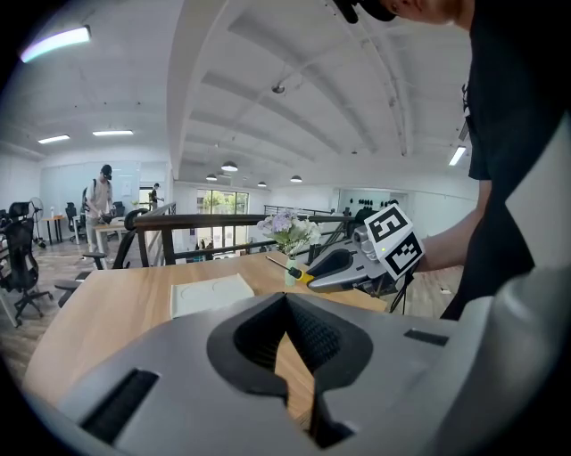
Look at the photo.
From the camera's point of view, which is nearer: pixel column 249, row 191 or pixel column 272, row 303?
Pixel column 272, row 303
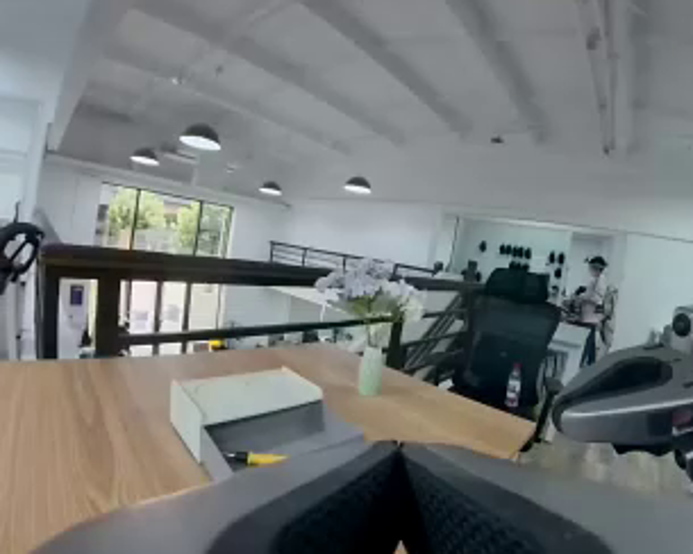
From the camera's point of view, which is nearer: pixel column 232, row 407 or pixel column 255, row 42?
Pixel column 232, row 407
